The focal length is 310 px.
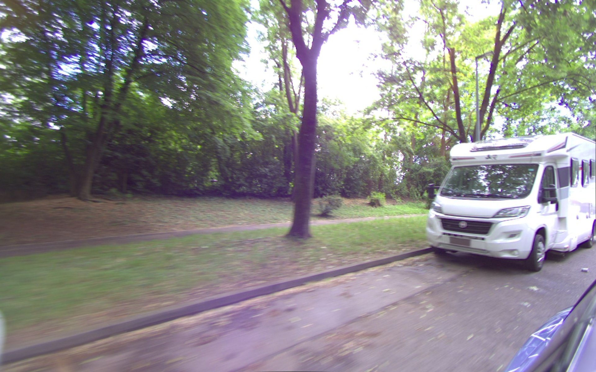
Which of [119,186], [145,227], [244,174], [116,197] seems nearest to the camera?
[145,227]

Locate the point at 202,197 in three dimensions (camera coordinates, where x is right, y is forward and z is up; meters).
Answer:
(-4.86, 16.42, -0.74)

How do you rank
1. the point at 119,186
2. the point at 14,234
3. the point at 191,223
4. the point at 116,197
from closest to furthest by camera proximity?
the point at 14,234, the point at 191,223, the point at 116,197, the point at 119,186

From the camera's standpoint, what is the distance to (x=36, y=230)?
9317 mm

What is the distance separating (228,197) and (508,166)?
13459mm

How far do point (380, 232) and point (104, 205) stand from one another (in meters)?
11.0

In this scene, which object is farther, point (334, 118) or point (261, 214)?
point (334, 118)

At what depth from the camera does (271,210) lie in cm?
1541

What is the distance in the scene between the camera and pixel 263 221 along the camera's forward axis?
1332cm

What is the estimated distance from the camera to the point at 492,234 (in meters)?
5.65

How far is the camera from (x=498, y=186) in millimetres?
7105

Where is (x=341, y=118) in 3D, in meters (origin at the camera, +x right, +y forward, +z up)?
(2.74, 17.80, 3.53)

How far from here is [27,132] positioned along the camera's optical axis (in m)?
14.4

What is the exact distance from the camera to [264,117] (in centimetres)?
1718

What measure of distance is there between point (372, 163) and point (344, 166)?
3.11 metres

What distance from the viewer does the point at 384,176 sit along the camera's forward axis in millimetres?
25570

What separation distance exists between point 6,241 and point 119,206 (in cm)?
456

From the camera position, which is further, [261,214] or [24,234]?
[261,214]

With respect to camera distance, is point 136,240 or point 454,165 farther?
point 136,240

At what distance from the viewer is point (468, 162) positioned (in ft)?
23.9

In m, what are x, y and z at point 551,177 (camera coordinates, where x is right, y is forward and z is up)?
(5.51, 6.60, 0.11)

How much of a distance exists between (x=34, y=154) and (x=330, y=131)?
15816mm

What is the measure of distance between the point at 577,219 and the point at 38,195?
61.9ft
